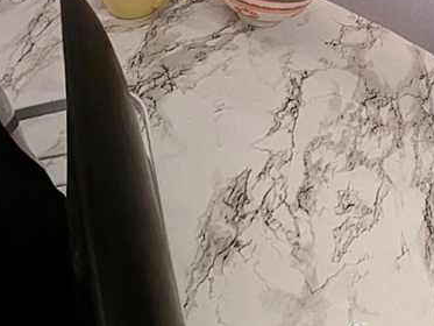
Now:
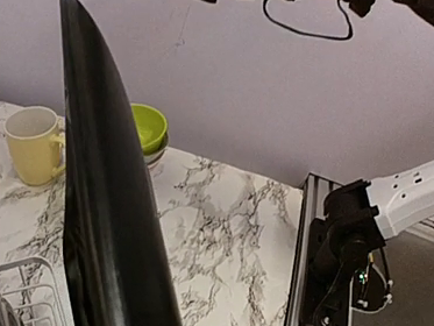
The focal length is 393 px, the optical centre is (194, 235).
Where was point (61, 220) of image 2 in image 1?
[161, 63]
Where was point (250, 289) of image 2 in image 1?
[427, 201]
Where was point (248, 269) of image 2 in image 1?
[424, 172]
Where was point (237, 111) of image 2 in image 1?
out of view
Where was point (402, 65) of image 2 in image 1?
out of view
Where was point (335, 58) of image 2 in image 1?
out of view
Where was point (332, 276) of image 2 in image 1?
out of view
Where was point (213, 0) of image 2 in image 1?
moved
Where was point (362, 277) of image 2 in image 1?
out of view
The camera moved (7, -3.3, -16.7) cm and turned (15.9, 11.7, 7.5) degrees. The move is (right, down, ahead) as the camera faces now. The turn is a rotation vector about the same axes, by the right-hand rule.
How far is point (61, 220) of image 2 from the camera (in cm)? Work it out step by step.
In image 1: (161, 63)
Lens distortion: too large to triangulate
Estimated depth ~ 53.8 cm
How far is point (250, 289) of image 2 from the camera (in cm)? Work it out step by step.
In image 1: (427, 201)
Lens distortion: too large to triangulate
Estimated depth ~ 51.9 cm
